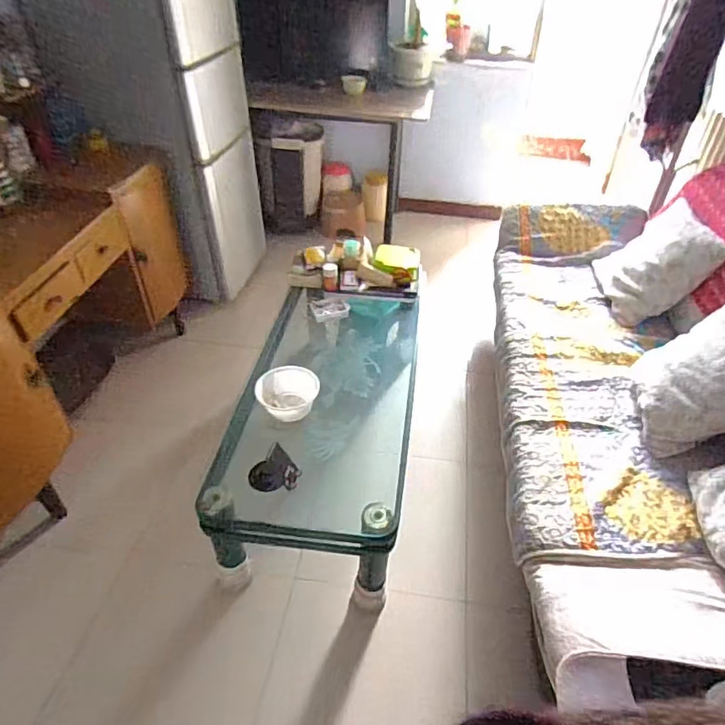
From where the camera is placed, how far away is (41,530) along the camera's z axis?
5.398 feet

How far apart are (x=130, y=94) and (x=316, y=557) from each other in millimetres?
1929

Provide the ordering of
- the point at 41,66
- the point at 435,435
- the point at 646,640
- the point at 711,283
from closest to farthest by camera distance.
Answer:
the point at 646,640, the point at 711,283, the point at 41,66, the point at 435,435

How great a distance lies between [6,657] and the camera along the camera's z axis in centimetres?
139.2

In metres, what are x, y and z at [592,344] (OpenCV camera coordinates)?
(0.830, -0.063, 1.822)

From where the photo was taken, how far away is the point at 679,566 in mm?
1179

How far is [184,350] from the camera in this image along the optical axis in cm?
252.2

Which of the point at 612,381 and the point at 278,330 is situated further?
the point at 278,330

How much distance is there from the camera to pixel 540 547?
1233mm

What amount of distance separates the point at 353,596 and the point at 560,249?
1.658 meters

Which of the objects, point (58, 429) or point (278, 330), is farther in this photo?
point (278, 330)

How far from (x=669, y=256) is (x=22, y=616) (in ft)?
7.629

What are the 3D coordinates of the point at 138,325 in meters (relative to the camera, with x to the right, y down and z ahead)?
(-0.955, -0.155, 2.268)

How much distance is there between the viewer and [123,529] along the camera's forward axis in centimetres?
177.4

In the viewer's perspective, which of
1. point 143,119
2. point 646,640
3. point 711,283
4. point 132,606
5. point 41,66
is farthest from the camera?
point 143,119

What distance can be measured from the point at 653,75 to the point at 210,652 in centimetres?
263.9

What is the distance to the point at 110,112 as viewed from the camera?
84.46 inches

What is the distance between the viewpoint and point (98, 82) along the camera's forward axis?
2.095 m

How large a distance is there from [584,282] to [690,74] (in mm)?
934

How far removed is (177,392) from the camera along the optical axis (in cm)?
251.0

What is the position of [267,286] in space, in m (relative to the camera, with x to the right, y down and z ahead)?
(-0.503, -0.407, 2.813)

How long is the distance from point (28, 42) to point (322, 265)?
4.318ft

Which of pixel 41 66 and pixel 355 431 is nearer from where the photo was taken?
pixel 355 431
